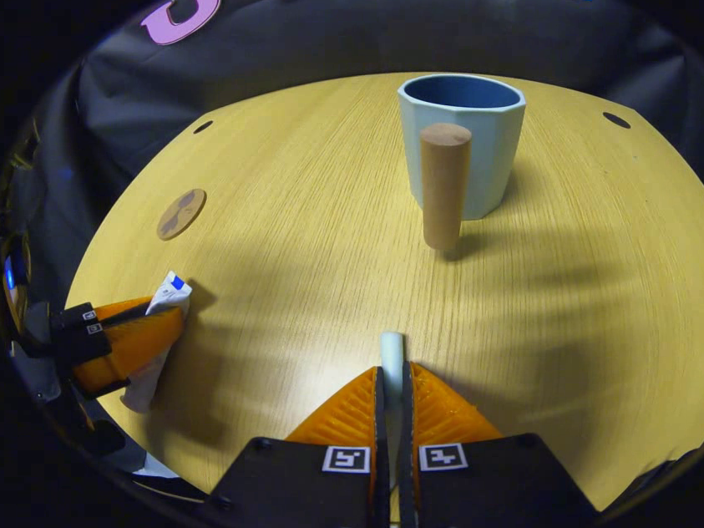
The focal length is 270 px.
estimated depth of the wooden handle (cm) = 9.9
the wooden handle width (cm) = 2.1
